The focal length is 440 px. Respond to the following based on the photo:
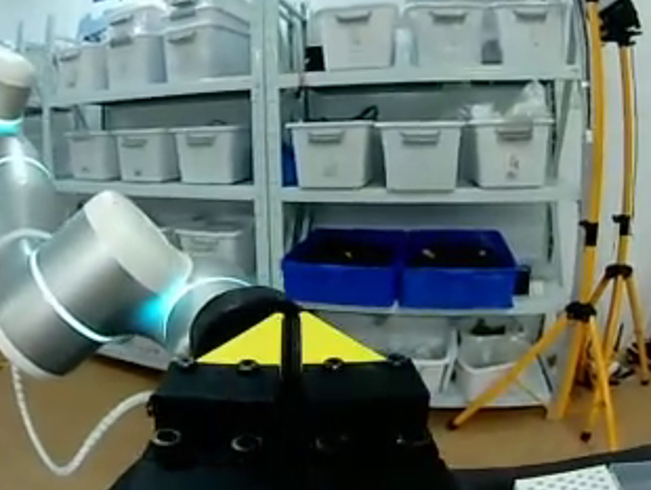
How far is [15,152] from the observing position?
0.429 metres

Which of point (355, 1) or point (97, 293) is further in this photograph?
point (355, 1)

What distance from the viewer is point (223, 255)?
1.758 meters

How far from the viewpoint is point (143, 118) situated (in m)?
2.170

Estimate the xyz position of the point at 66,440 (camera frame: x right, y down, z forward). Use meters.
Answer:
(-1.001, 0.847, 1.446)

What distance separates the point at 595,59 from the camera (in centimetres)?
115.5

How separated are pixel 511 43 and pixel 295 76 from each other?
0.788 meters

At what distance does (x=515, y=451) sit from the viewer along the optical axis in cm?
143.3

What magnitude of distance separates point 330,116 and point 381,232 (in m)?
0.582

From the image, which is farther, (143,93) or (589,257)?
(143,93)

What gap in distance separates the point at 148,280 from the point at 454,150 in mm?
1232

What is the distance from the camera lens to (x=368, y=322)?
1938 millimetres

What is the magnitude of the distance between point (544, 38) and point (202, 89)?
4.265 feet

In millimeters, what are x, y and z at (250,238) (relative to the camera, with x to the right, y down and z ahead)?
(-315, -24, 1866)

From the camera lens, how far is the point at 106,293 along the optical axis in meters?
0.310

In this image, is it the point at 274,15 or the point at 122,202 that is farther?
the point at 274,15

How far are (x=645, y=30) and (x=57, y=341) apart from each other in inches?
97.52

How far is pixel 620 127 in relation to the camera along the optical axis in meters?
1.718

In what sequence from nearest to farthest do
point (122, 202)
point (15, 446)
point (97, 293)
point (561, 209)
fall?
point (97, 293)
point (122, 202)
point (15, 446)
point (561, 209)

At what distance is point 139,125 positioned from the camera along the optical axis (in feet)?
7.164

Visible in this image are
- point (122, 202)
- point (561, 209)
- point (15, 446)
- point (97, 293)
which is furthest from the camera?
point (561, 209)

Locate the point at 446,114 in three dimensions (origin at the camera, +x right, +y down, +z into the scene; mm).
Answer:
(535, -551, 1824)

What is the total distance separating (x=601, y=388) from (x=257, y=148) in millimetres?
1535
